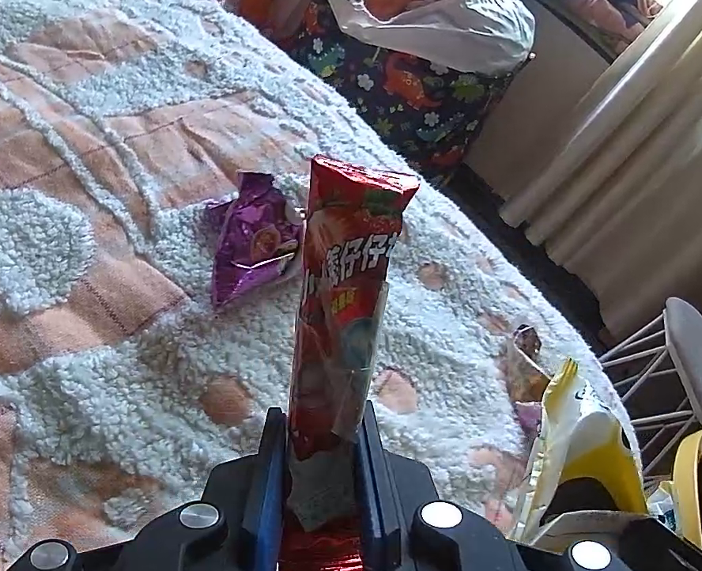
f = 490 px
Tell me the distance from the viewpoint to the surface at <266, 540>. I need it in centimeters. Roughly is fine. The range from the camera to the surface at <266, 540> is 7 cm.
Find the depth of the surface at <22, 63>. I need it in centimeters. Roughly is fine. The depth of the surface at <22, 63> is 19 cm.
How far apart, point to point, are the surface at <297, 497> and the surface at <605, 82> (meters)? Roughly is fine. Between the surface at <297, 497> and the surface at <605, 82>, the distance is 1.26 m.
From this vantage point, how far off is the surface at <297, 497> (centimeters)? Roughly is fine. The camera sees the surface at <297, 497> at a depth of 10 cm.
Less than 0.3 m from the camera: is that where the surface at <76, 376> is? Yes.
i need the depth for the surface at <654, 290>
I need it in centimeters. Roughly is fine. Looking through the camera, the surface at <654, 290> is about 115 cm away.
